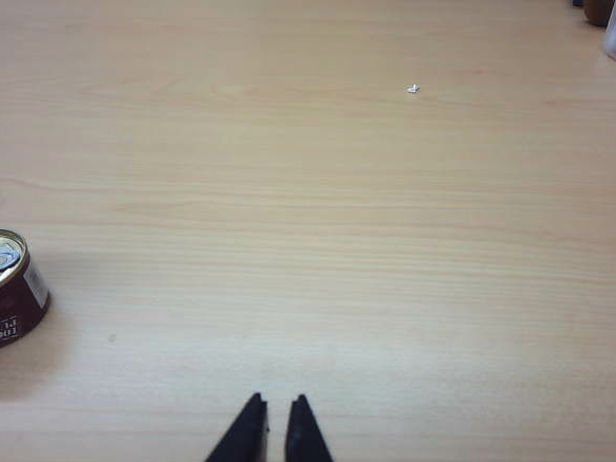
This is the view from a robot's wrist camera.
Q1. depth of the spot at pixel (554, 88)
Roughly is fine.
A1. Roughly 49cm.

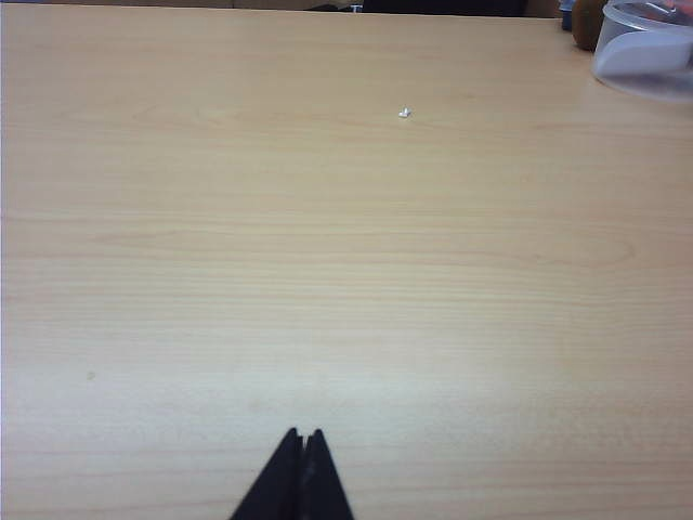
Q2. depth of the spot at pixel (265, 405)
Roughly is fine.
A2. Roughly 23cm.

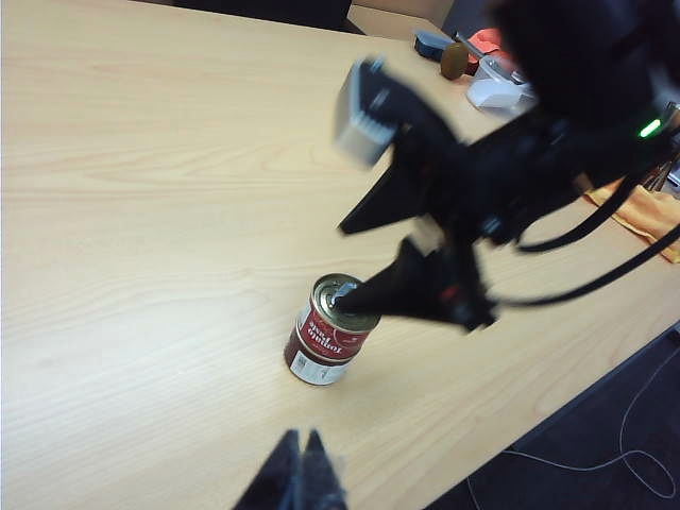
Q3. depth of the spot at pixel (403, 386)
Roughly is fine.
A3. Roughly 41cm.

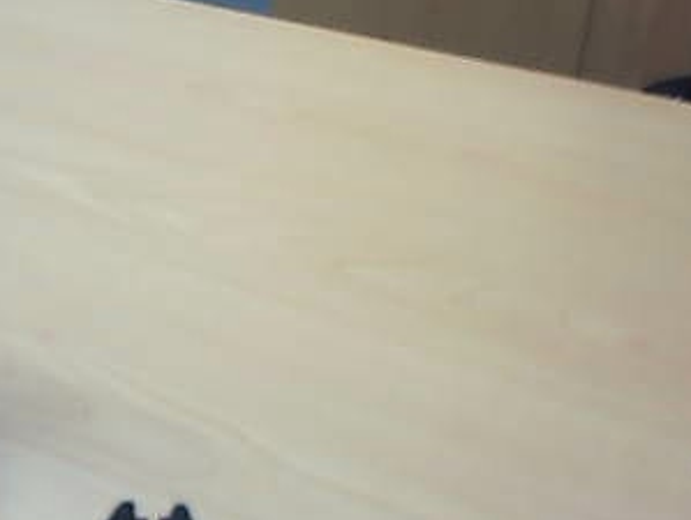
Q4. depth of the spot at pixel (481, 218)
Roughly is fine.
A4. Roughly 69cm.

